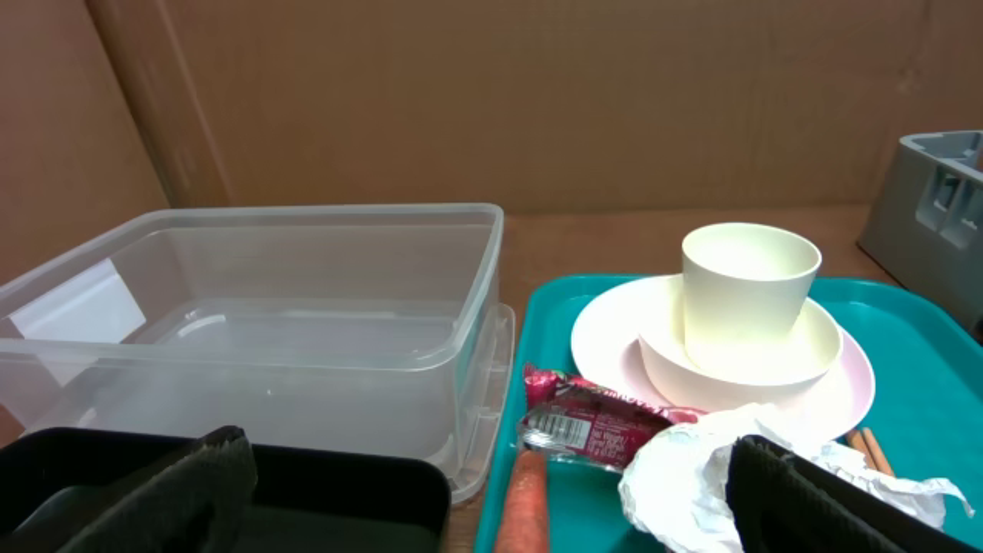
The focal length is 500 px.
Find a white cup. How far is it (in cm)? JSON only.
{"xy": [748, 261], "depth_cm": 31.6}
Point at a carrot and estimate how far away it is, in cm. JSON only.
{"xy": [524, 530], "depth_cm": 22.9}
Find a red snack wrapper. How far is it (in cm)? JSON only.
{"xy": [585, 424], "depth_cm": 25.5}
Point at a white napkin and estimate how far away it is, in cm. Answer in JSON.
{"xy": [673, 481], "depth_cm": 19.8}
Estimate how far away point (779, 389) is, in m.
0.262
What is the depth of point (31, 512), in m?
0.289
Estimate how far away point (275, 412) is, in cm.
25.9
